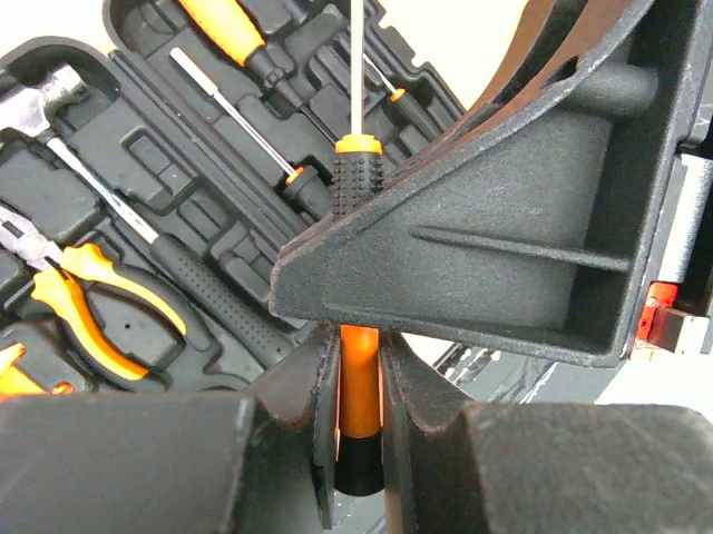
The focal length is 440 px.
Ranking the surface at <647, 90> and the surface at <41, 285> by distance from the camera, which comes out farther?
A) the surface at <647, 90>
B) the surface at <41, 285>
B
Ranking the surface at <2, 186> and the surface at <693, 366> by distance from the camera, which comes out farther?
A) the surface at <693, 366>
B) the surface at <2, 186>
A
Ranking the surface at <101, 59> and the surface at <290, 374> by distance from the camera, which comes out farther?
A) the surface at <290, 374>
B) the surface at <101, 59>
B
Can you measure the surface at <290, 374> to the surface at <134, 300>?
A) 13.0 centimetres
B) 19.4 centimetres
B
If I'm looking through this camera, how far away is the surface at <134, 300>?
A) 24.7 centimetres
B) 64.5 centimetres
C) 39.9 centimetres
A
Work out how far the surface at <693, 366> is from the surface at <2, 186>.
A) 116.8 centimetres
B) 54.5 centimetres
B
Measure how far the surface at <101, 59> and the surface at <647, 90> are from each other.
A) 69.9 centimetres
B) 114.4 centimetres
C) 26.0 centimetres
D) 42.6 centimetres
C
